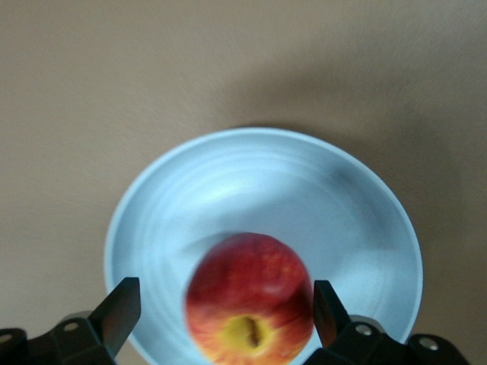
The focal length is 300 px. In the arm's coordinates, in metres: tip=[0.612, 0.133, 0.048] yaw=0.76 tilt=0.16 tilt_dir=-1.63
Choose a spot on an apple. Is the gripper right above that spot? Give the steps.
Apple: at (249, 303)
Spot straight below the gripper: (227, 297)
Offset right in the image ≈ 0.015 m
Offset up in the image ≈ 0.008 m, ignoring height (the point only appears below the landing spot because of the viewpoint)
Image right, in the arm's axes = (cos(yaw), sin(yaw)) = (cos(0.76), sin(0.76)) = (0.725, 0.689)
Image up, in the arm's axes = (-sin(yaw), cos(yaw)) = (-0.689, 0.725)
Move = offset right × image right + offset up × image up = 0.015 × (0.725, 0.689) + 0.008 × (-0.689, 0.725) = (0.005, 0.016) m
New position = tip + move = (0.612, 0.133) + (0.005, 0.016) = (0.617, 0.149) m
Length of the move = √(0.005² + 0.016²) = 0.017 m
Lined up (within 0.02 m)? 0.017 < 0.02, so yes
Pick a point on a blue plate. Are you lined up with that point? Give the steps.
Blue plate: at (283, 184)
Spot straight below the gripper: (227, 297)
Offset right in the image ≈ 0.030 m
Offset up in the image ≈ 0.055 m
Image right, in the arm's axes = (cos(yaw), sin(yaw)) = (cos(0.76), sin(0.76)) = (0.725, 0.689)
Image up, in the arm's axes = (-sin(yaw), cos(yaw)) = (-0.689, 0.725)
Move = offset right × image right + offset up × image up = 0.030 × (0.725, 0.689) + 0.055 × (-0.689, 0.725) = (-0.016, 0.061) m
New position = tip + move = (0.612, 0.133) + (-0.016, 0.061) = (0.596, 0.194) m
Length of the move = √((-0.016)² + 0.061²) = 0.063 m
Lined up (within 0.02 m)? 0.063 ≥ 0.02, so no
